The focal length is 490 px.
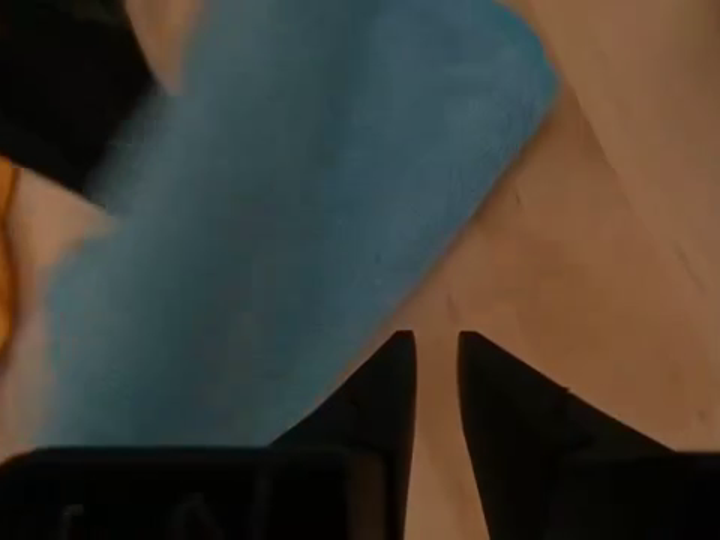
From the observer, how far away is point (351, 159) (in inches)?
7.14

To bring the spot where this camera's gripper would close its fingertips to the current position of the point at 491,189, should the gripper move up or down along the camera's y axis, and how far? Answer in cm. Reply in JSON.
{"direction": "up", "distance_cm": 4.8}

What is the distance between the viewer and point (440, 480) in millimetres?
165

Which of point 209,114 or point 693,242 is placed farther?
point 209,114

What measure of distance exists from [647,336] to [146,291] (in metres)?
0.189

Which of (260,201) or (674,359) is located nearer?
(674,359)

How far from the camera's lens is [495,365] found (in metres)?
0.084

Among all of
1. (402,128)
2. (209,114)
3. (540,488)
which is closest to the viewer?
(540,488)

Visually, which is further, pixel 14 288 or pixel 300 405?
pixel 14 288

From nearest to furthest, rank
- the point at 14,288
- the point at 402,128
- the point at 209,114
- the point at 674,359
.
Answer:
the point at 674,359
the point at 402,128
the point at 209,114
the point at 14,288

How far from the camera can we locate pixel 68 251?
0.730 feet

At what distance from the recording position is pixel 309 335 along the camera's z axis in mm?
185

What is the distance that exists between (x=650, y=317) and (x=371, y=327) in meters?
0.093

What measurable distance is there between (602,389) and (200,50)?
19.9 centimetres

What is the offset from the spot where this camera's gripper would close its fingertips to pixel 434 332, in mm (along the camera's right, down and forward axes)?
(7, 2, 61)

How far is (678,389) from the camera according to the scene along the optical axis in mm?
143

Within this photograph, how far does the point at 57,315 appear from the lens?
0.222 metres

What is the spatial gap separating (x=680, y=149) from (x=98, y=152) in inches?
6.51

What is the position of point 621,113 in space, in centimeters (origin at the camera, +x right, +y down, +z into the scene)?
(8.7, -5.2, 15.4)

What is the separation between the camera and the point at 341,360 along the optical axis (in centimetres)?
18.0

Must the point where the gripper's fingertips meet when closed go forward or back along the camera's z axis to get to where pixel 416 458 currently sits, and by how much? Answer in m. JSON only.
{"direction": "forward", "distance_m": 0.060}

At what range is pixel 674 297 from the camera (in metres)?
0.145

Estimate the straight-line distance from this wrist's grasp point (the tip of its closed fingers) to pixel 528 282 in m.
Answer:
0.066

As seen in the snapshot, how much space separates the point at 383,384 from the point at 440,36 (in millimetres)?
142

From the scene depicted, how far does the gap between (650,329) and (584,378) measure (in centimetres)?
2.6

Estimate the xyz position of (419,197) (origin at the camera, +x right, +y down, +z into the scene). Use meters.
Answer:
(0.021, -0.026, 0.173)

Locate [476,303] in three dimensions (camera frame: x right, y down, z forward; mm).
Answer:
(40, 12, 165)
